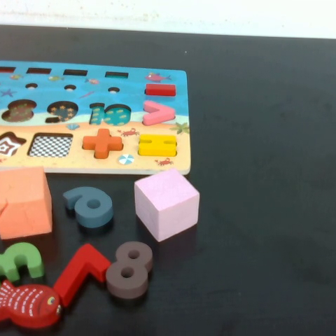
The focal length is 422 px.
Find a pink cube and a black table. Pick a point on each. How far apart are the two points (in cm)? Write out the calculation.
Pink cube: at (166, 203), depth: about 25.8 cm
Black table: at (304, 140), depth: about 37.1 cm
Offset in the image plane: about 12.0 cm
Depth offset = 37.1 - 25.8 = 11.3 cm
Straight-line distance = sqrt(offset in the image plane^2 + depth offset^2) = sqrt(12.0^2 + 11.3^2) = 16.5 cm
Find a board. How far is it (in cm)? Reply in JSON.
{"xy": [172, 119], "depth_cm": 36.8}
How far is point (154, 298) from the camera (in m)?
0.243
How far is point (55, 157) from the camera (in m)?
0.318
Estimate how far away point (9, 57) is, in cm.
42.4
